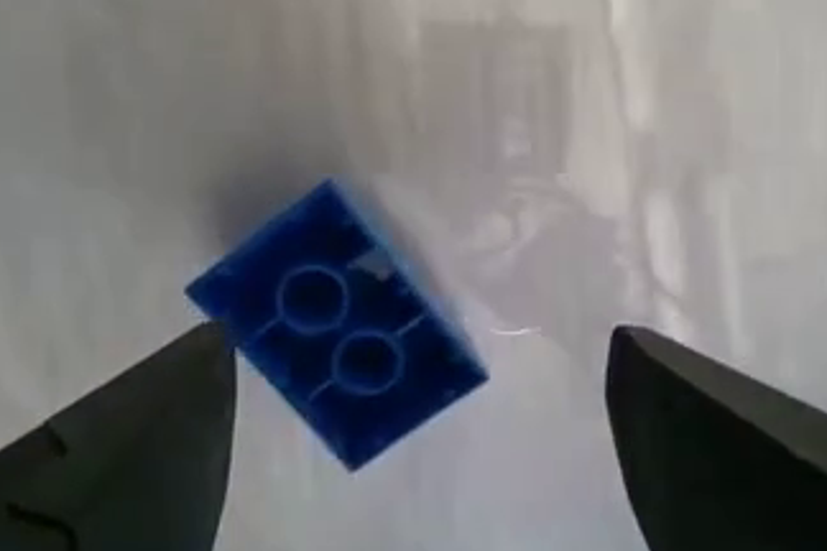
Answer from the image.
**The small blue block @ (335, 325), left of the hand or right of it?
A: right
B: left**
B

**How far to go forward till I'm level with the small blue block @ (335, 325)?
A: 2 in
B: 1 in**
B

